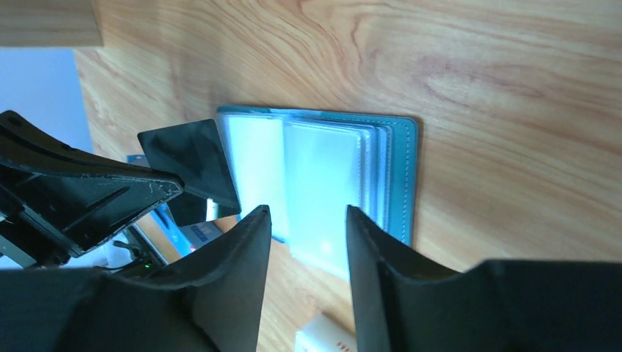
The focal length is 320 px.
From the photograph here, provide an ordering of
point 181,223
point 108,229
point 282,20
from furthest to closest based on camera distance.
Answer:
1. point 181,223
2. point 108,229
3. point 282,20

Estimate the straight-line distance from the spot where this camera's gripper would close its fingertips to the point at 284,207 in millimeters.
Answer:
73

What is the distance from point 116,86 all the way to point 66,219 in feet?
0.839

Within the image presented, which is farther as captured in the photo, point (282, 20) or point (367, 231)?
point (282, 20)

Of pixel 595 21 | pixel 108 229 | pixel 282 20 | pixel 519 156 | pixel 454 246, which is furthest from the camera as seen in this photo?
pixel 108 229

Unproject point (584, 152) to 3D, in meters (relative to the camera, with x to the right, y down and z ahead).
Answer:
(0.100, -0.008, 0.112)

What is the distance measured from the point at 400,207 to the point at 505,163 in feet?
0.173

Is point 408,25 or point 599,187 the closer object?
point 599,187

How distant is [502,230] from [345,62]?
4.38 inches

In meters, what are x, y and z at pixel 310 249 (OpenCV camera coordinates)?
(0.002, 0.051, 0.211)

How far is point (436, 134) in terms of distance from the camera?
0.146 metres

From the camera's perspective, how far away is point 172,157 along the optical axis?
238 mm

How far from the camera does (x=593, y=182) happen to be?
0.370ft

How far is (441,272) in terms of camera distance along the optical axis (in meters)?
0.072

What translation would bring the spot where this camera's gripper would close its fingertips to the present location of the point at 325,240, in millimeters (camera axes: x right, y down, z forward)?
(17, 24, 50)

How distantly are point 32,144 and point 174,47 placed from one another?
136 mm

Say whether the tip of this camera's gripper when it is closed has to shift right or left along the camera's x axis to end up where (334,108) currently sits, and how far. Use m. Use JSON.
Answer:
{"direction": "right", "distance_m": 0.022}

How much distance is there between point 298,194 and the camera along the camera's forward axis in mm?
203

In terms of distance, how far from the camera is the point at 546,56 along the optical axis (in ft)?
0.365

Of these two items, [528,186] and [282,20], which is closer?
[528,186]

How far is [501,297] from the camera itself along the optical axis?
0.034m

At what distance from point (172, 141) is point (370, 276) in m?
0.198

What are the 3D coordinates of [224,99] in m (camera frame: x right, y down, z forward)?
(-0.067, -0.060, 0.253)

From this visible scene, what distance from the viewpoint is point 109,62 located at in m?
0.398

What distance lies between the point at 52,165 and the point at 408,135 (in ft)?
0.713

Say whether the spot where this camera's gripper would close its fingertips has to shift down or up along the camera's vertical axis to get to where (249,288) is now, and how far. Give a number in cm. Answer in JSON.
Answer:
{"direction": "down", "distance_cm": 1.8}

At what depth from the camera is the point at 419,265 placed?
0.251 ft
